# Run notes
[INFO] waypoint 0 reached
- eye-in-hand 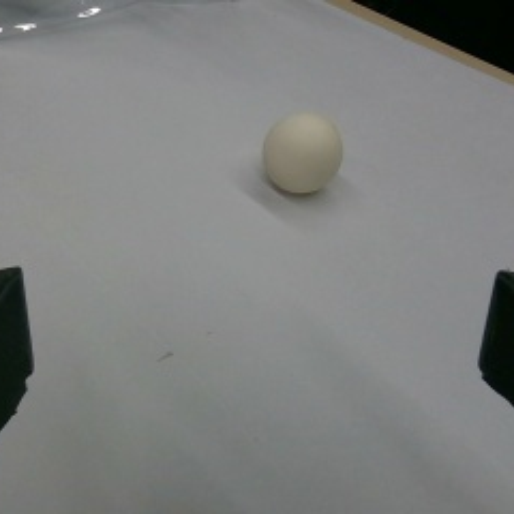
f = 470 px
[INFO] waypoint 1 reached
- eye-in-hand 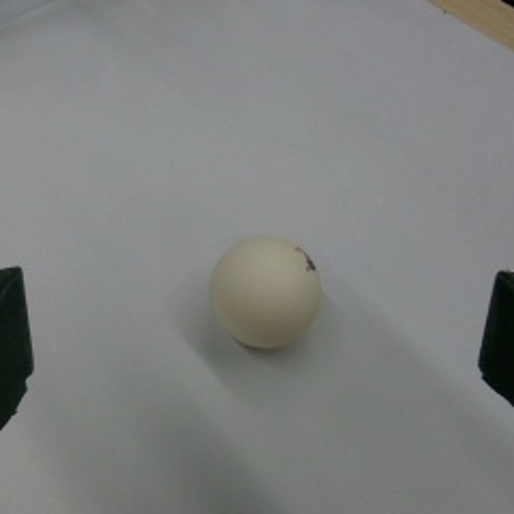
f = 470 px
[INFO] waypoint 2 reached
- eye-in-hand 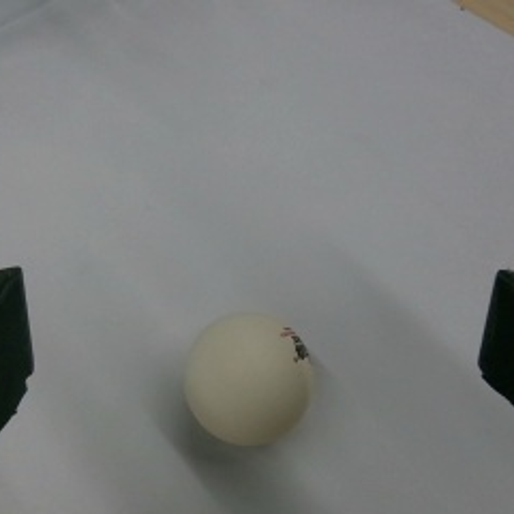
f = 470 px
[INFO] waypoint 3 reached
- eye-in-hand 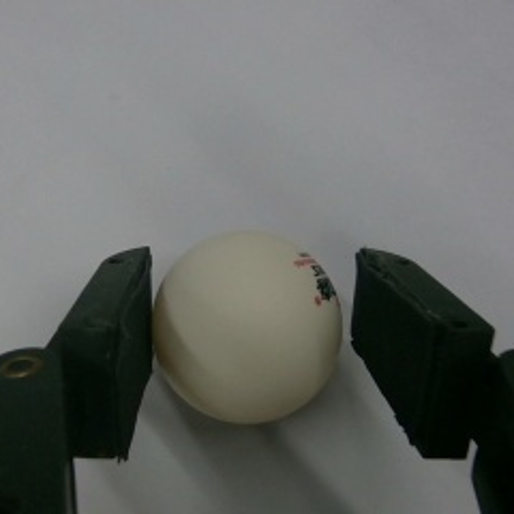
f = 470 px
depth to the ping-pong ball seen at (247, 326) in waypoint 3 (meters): 0.08
